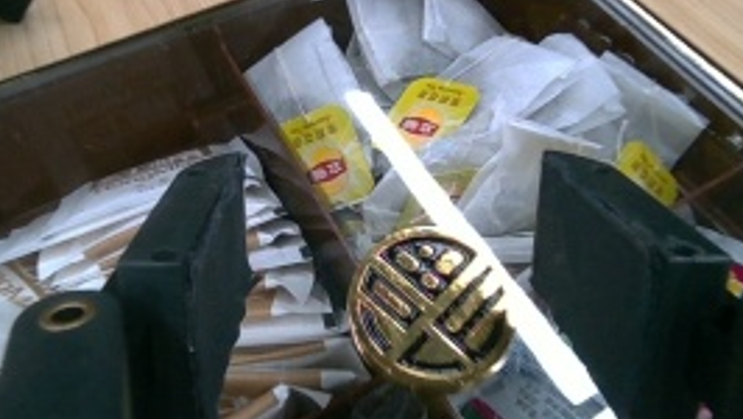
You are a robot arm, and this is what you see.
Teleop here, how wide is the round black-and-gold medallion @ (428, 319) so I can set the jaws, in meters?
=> Probably around 0.031 meters.
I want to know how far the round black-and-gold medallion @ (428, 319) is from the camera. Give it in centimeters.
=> The round black-and-gold medallion @ (428, 319) sits about 11.6 centimeters away.
